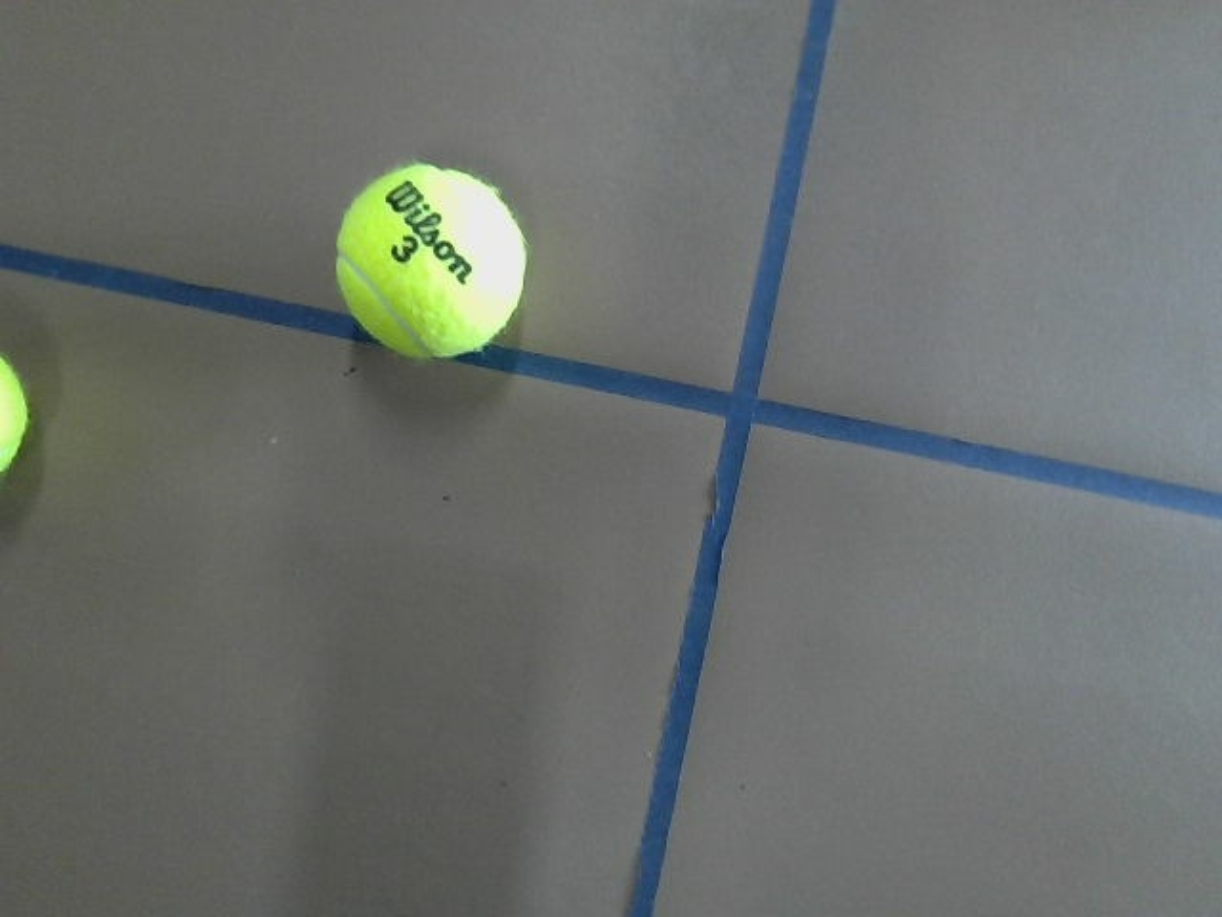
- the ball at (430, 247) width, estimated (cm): 6.6
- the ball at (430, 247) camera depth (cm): 29.8
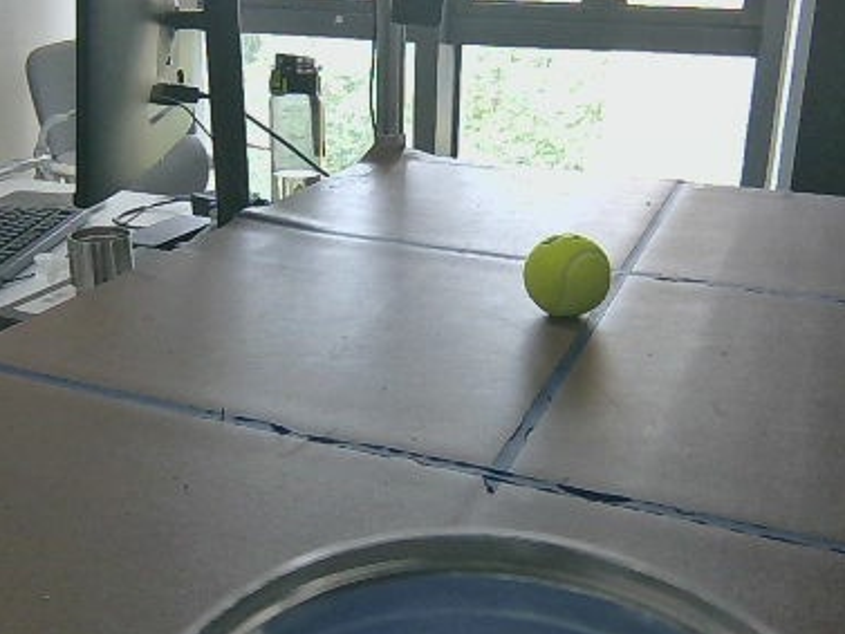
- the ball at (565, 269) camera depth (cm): 79.6
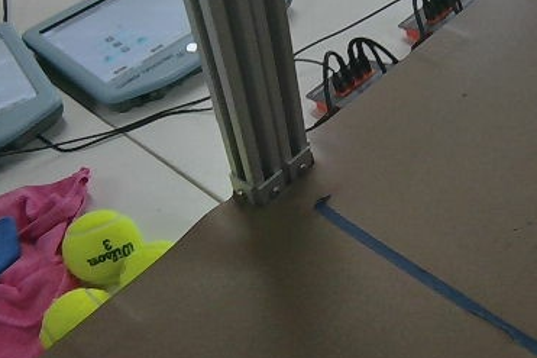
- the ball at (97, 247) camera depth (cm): 60.4
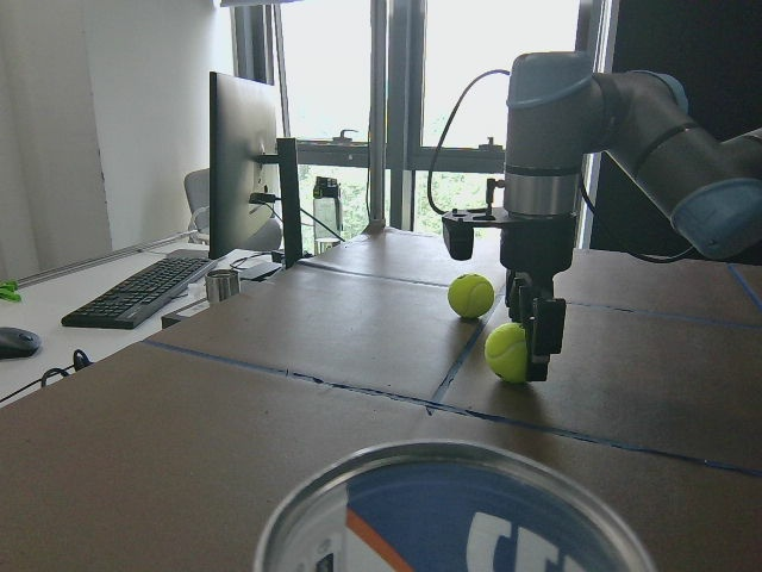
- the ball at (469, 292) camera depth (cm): 79.4
